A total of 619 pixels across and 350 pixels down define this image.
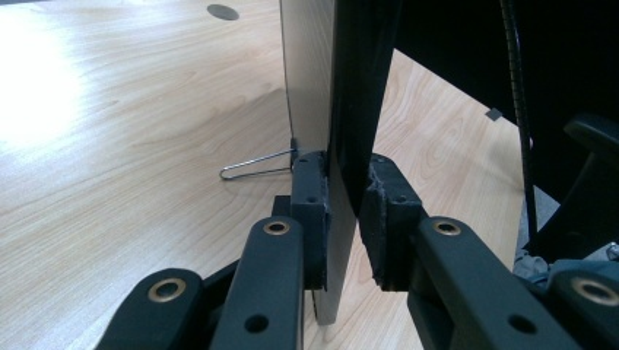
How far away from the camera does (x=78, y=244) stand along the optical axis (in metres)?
0.21

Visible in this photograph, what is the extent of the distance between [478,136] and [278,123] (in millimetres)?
330

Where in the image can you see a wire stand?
[256, 166]

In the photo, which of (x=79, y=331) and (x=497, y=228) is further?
(x=497, y=228)

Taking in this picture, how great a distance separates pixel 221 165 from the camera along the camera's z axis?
0.30m

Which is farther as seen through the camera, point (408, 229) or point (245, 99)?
point (245, 99)

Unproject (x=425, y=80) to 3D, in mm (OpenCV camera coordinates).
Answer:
(207, -169, 565)

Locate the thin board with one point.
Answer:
(329, 110)

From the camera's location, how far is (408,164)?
1.287 feet

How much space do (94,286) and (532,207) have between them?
0.49m

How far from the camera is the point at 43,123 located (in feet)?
0.87

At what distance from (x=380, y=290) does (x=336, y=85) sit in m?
0.23

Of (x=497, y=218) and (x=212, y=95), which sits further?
(x=497, y=218)

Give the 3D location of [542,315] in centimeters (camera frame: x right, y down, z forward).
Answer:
(3.7, 2.2, 5.0)

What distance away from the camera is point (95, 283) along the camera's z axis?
0.20m

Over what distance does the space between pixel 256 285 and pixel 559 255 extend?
0.50 metres

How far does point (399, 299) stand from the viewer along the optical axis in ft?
0.87

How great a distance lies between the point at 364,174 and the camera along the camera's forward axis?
9.0 cm

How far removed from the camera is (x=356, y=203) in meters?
0.10
